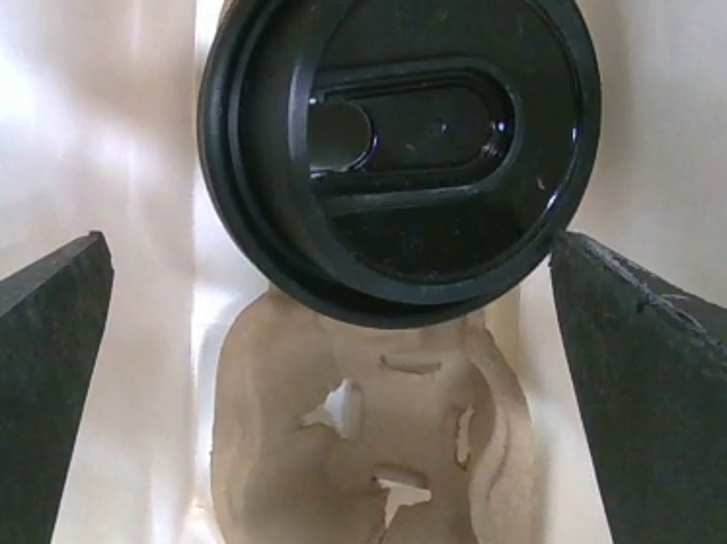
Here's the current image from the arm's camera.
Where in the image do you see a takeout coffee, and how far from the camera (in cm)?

(400, 112), 16.3 cm

